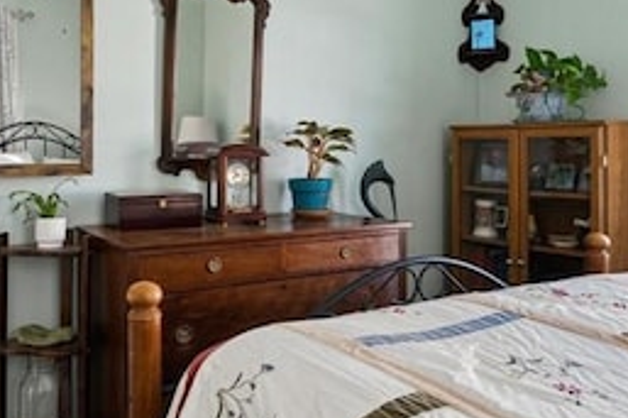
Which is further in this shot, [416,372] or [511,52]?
[511,52]

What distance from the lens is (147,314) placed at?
4.91 feet

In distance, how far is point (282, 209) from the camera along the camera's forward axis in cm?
304

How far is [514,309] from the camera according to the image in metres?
1.65

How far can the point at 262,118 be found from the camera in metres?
2.93

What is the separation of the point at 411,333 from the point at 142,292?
573 mm

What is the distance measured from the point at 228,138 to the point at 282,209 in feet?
1.45

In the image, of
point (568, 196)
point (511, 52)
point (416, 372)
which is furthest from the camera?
point (511, 52)

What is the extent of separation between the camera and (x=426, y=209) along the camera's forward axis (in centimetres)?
352

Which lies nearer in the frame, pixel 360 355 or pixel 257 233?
pixel 360 355

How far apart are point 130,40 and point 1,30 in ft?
1.61

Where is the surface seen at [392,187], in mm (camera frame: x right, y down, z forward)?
(350, -117, 3317)

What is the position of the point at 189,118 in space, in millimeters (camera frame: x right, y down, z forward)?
(-510, -367, 2662)

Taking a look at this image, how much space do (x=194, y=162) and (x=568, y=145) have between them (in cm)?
156

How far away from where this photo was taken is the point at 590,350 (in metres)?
1.39

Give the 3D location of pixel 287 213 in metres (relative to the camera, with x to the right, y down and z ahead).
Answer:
(-0.14, 0.01, 3.00)

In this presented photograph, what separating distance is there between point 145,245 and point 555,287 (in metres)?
1.16

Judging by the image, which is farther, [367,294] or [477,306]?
[367,294]

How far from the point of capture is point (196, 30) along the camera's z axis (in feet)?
8.72

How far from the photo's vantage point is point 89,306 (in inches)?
91.6

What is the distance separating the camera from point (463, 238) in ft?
11.3

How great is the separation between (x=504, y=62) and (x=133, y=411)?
2726 mm

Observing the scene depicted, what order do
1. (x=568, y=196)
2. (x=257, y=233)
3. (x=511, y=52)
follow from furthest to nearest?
1. (x=511, y=52)
2. (x=568, y=196)
3. (x=257, y=233)
